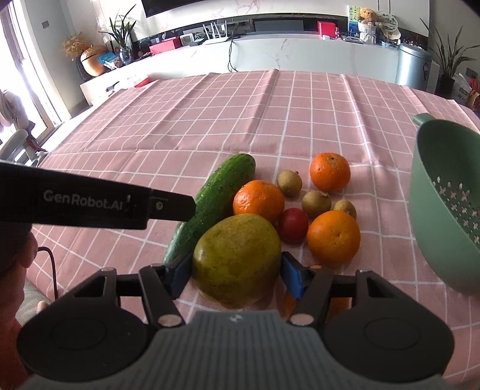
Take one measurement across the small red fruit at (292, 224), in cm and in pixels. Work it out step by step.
Real size: about 3.3 cm
Edge pixels: (288, 244), (297, 208)
Size in pixels = sqrt((297 - 288)^2 + (244 - 208)^2) = 37 px
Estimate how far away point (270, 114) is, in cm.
34.3
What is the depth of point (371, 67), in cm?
121.0
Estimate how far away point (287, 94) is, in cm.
38.8
